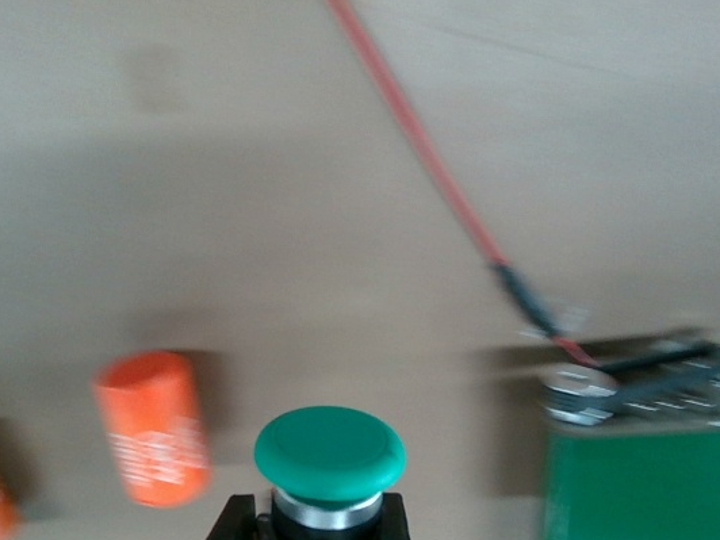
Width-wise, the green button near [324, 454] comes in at 3.8 cm.
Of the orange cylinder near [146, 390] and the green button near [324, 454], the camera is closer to the green button.
